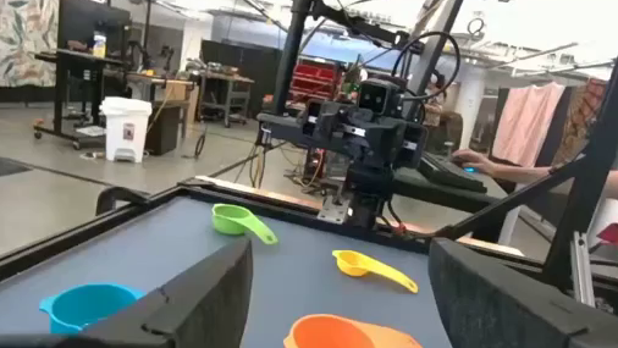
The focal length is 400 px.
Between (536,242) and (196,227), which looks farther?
(536,242)

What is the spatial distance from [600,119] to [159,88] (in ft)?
15.283

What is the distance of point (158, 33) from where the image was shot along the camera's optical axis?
5.039 m

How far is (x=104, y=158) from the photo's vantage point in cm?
418.6

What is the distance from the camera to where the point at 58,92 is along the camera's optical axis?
14.378ft

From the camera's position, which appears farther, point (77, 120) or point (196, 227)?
point (77, 120)

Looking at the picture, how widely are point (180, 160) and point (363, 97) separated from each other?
444.9 cm

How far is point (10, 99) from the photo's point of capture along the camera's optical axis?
15.331ft

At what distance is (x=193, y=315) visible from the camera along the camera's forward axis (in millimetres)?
64

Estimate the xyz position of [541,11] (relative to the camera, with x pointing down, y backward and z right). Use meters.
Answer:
(-1.540, -3.785, 2.205)

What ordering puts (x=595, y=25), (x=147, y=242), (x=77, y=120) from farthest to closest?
(x=77, y=120) → (x=595, y=25) → (x=147, y=242)

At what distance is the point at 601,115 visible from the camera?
643mm

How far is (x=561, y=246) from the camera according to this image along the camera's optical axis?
683 mm

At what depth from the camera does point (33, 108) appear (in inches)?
205.83

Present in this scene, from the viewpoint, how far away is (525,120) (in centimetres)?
322.9

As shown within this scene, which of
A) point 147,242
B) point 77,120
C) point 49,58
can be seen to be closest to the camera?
point 147,242

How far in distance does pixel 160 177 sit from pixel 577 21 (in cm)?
426.6

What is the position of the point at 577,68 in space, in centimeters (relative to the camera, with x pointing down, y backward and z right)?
(-102.4, -387.9, 261.4)

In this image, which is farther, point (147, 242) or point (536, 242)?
point (536, 242)

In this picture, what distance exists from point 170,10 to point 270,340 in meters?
5.397

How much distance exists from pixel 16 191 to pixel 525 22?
466.2 centimetres

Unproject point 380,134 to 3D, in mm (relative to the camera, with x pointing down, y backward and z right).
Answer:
(-50, -515, 92)

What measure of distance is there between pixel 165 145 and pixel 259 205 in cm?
424.4
